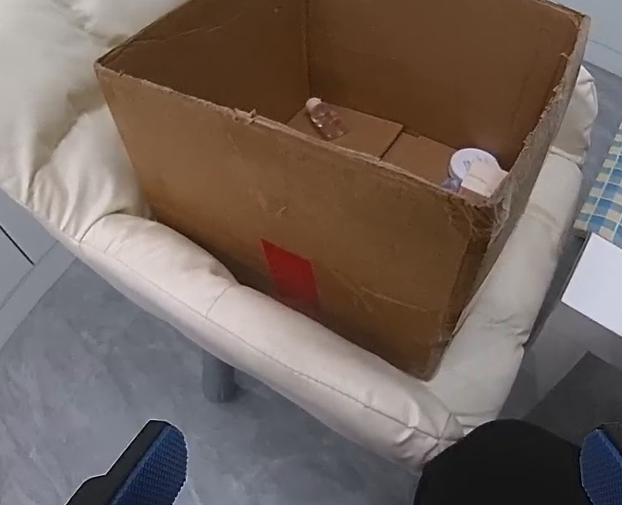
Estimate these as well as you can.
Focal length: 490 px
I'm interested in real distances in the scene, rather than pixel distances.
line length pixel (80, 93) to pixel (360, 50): 30cm.
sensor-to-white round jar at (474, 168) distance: 45cm.
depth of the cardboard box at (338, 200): 27cm.
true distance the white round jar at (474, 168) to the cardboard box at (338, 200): 23cm.
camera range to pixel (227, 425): 82cm.
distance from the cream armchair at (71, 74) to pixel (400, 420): 40cm.
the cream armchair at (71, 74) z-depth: 39cm.
